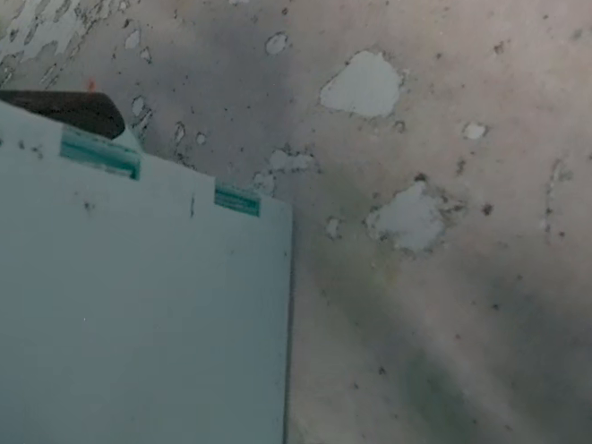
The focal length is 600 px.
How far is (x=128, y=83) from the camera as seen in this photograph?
0.211m

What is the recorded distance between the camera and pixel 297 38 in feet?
0.583

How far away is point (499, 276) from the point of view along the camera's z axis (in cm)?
14.5

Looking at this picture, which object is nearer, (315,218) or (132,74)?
(315,218)

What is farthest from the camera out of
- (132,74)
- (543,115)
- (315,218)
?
(132,74)

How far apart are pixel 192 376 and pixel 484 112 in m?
0.087

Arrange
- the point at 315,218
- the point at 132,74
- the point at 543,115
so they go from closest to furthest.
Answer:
the point at 543,115
the point at 315,218
the point at 132,74

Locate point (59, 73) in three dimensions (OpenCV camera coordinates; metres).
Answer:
(-0.097, -0.057, 0.232)

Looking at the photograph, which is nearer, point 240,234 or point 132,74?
point 240,234

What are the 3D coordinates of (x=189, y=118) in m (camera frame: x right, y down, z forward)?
(-0.035, -0.032, 0.194)

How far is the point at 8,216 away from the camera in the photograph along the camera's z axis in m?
0.085

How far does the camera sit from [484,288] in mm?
146

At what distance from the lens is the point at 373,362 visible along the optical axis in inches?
6.15

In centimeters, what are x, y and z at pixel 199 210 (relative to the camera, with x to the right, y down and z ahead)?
(-2.1, -0.2, 13.0)

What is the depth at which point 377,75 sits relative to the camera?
164 mm

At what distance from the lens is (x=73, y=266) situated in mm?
97

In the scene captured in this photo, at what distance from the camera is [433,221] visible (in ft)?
0.502

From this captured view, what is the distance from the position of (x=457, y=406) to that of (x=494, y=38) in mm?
78

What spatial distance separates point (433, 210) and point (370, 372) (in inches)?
1.54

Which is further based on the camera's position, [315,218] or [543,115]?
[315,218]

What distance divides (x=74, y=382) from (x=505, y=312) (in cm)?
9.2

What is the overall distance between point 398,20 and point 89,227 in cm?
10.2

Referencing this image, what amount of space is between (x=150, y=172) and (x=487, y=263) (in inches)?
3.05
